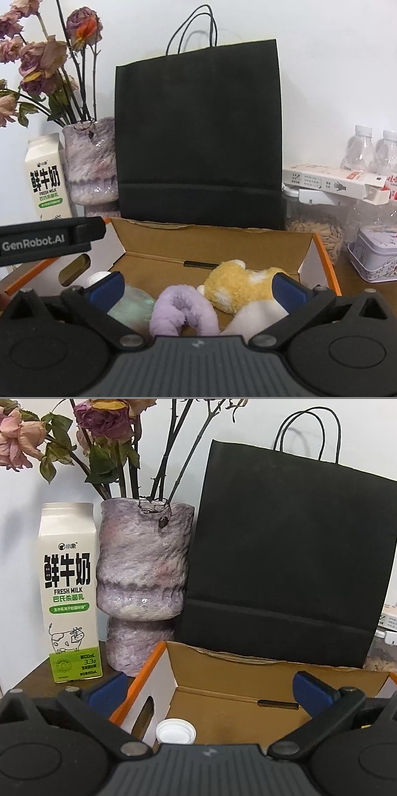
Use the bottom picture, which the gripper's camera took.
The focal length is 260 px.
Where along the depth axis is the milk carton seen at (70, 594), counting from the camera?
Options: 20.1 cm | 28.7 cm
28.7 cm
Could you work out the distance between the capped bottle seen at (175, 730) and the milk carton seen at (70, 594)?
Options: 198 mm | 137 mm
198 mm
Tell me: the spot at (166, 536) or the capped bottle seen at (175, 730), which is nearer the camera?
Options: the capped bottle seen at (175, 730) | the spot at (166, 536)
the capped bottle seen at (175, 730)
